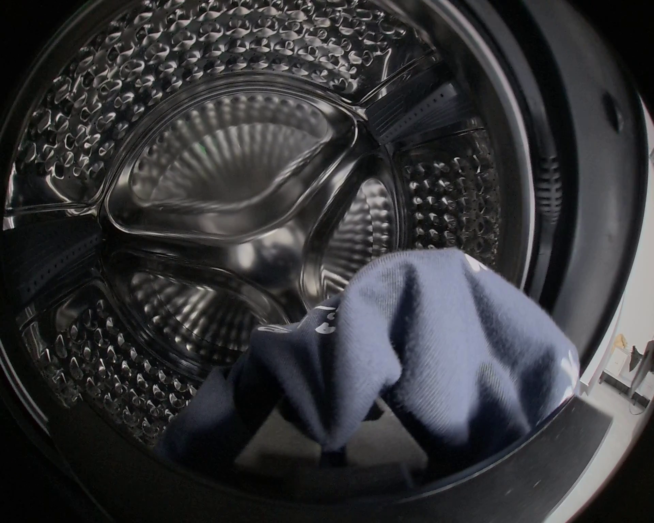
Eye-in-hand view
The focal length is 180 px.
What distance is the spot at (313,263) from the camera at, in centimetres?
It's about 24.3 centimetres away.
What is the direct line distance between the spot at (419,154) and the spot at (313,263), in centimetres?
Looks like 23.9 centimetres.
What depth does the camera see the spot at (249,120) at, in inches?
Close to 7.7 inches.
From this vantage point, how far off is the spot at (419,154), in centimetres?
23.4 centimetres.
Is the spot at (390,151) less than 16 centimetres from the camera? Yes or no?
no
